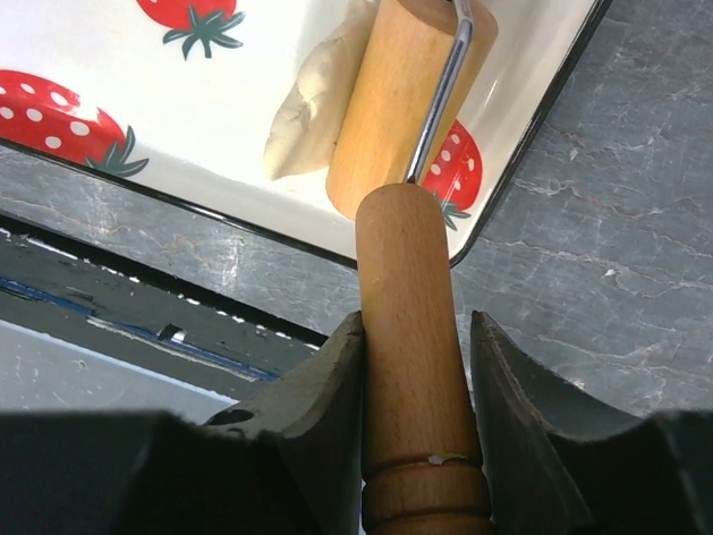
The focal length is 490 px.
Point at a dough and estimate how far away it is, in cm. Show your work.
Pixel: (306, 124)
Edges: (294, 82), (349, 99)
Apparent size = √((349 - 294)² + (99 - 82)²) = 58 px
Actual size ≈ 2.0 cm
Depth = focal length · actual size / apparent size = 490 · 2.0 / 58 = 16.9 cm
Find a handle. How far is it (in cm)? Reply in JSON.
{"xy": [426, 490], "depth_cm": 10.0}
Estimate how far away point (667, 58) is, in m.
0.192
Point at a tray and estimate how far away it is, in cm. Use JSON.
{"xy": [133, 82], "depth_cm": 23.0}
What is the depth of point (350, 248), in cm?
28.2
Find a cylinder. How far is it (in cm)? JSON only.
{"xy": [413, 31], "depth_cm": 15.2}
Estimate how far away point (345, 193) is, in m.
0.200
